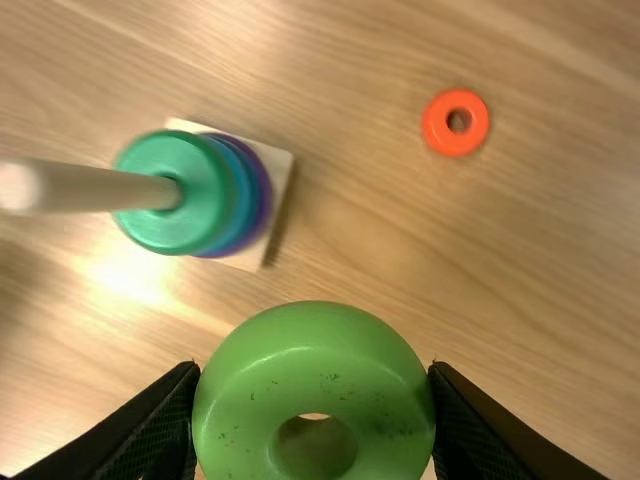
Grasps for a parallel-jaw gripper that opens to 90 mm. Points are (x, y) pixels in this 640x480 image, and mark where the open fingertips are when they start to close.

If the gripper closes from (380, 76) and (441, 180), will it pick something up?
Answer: No

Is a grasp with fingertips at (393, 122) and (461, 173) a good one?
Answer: No

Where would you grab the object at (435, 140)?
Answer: [[429, 83], [470, 168]]

